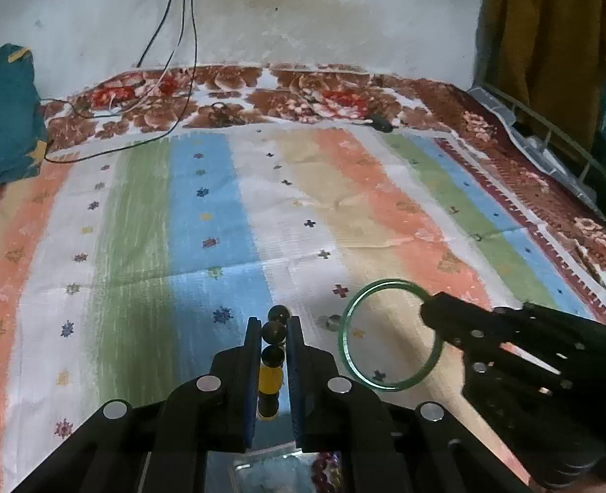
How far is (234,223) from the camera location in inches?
16.58

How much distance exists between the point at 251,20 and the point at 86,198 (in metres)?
0.712

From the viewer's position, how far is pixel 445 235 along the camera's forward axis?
47.9 cm

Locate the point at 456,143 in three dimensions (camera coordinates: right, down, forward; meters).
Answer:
(0.493, -0.324, 0.831)

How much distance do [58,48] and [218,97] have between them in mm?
574

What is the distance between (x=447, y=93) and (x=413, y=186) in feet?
2.222

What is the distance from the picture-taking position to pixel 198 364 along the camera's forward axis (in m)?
0.270

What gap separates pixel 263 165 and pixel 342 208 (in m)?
0.175

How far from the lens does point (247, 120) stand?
26.78 inches

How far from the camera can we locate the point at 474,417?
0.836ft

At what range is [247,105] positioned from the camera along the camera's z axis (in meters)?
0.720

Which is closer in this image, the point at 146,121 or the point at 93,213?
the point at 93,213

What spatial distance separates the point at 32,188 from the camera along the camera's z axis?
0.410 meters

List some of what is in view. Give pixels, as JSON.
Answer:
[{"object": "green bangle", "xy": [346, 323]}]

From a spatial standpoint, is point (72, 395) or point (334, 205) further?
point (334, 205)

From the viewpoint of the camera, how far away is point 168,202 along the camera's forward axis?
433 mm

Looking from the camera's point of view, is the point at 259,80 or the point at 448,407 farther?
the point at 259,80

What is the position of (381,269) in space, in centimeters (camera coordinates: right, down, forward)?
(10.6, 3.0, 39.5)
